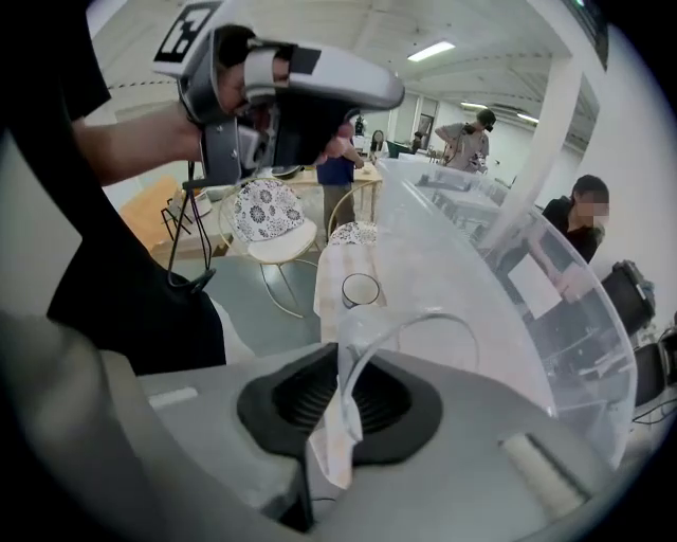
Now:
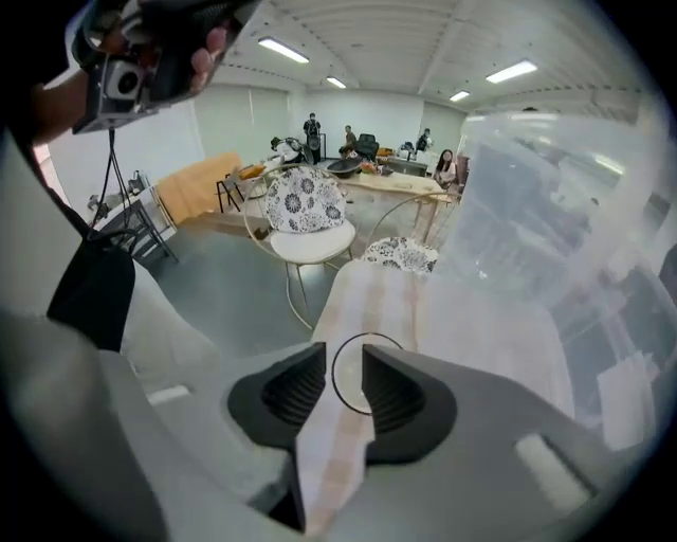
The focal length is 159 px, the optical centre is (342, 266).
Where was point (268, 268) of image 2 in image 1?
[243, 279]
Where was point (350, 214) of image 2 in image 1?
[304, 211]
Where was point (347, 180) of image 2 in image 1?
[291, 180]
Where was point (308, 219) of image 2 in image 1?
[274, 225]
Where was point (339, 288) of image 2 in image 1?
[325, 266]
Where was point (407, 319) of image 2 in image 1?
[371, 271]
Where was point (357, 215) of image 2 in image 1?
[307, 210]
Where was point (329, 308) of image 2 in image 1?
[324, 278]
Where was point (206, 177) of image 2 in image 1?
[148, 208]
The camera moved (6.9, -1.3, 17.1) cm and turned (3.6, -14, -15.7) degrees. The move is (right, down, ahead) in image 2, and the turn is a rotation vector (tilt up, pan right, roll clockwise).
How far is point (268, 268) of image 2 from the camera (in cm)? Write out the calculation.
Same point in image 1: (243, 279)
Lens distortion: too large to triangulate
Estimated depth ≈ 122.0 cm
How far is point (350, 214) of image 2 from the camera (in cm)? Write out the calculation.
Same point in image 1: (304, 211)
Lens distortion: small
Corrected for the turn = (304, 211) rotated by (-3.6, 14, 15.7) degrees = (358, 220)
Disparity in x = 358 - 350 = 8 px, too small to triangulate
Estimated depth ≈ 249.3 cm
